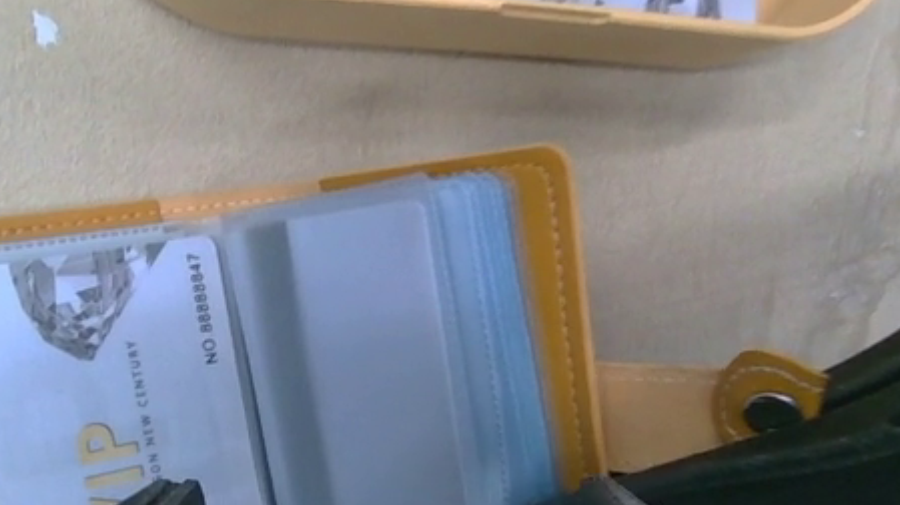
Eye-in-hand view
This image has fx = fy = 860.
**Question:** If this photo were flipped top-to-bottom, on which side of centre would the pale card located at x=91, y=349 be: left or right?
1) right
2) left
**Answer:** 2

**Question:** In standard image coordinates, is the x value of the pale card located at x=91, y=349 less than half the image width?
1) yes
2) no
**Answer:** 1

